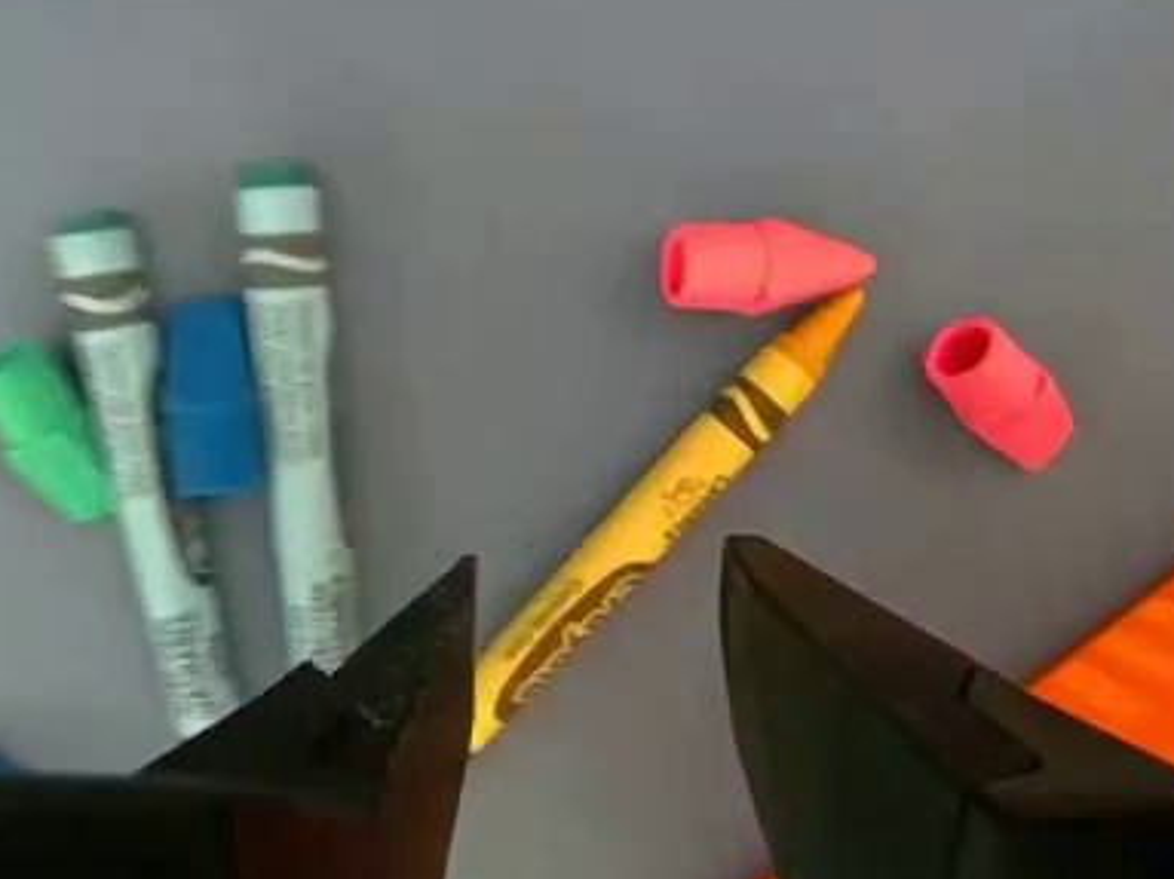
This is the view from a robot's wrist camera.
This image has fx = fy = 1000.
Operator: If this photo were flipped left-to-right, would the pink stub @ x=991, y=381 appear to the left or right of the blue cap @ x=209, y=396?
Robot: left
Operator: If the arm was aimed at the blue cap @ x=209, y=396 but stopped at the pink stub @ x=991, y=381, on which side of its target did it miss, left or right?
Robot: right
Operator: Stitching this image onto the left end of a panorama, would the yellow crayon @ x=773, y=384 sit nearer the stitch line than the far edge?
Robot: yes
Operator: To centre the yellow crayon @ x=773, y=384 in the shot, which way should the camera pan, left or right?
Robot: right
